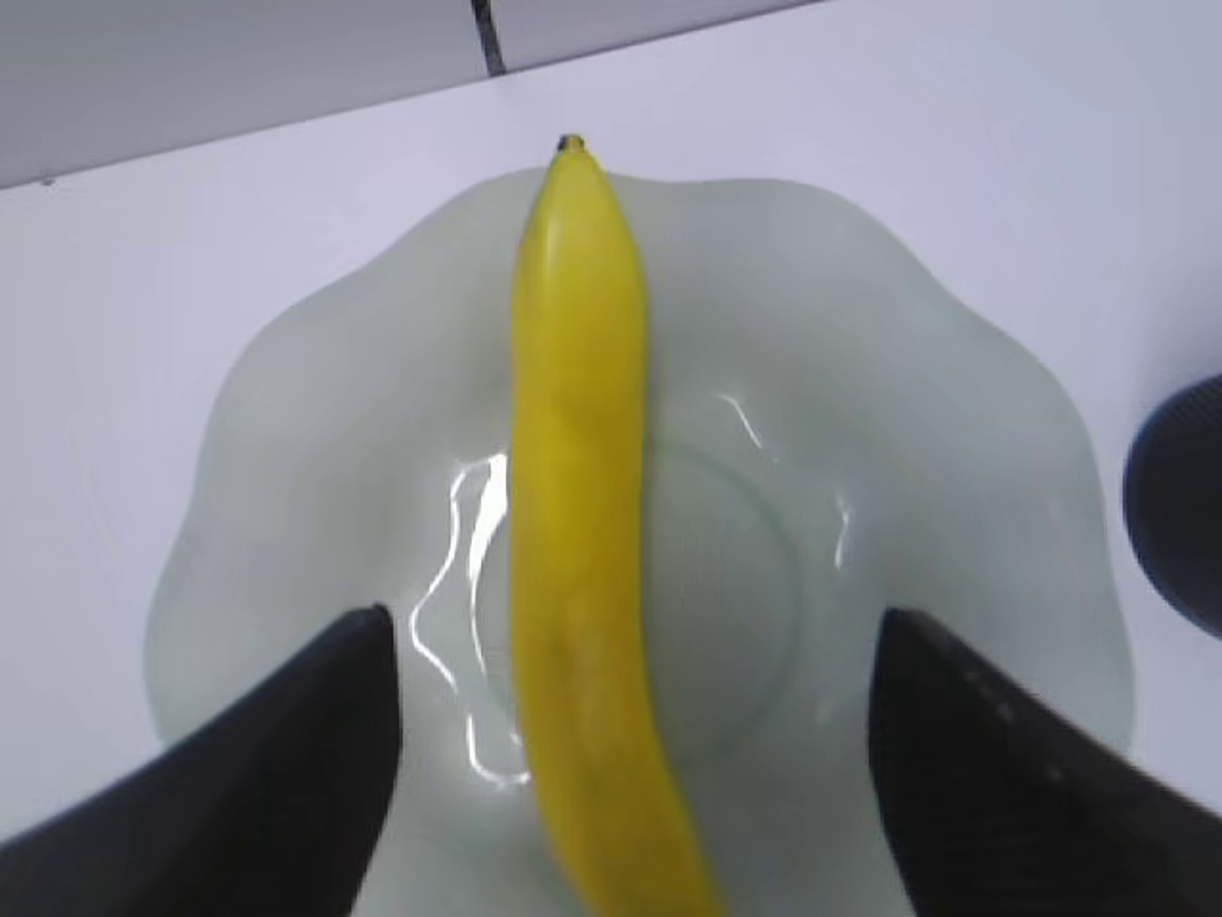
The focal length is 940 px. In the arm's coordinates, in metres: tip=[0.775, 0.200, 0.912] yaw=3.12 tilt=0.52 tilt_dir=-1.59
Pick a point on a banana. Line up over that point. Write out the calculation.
Banana: at (621, 831)
Where the gripper would land: (624, 642)
Error right in the image ≈ 0.000 m
Error up in the image ≈ -0.040 m
Image right, in the arm's axes = (cos(yaw), sin(yaw)) = (cos(3.12), sin(3.12)) = (-1.000, 0.022)
Image up, in the arm's axes = (-sin(yaw), cos(yaw)) = (-0.022, -1.000)
Move = error right × image right + error up × image up = 0.000 × (-1.000, 0.022) + (-0.040) × (-0.022, -1.000) = (0.001, 0.040) m
Goal = tip + move = (0.775, 0.200) + (0.001, 0.040) = (0.776, 0.240) m
Distance to move = √(0.001² + 0.040²) = 0.040 m
Lined up to begin with (within 0.02 m)? 0.040 ≥ 0.02, so no
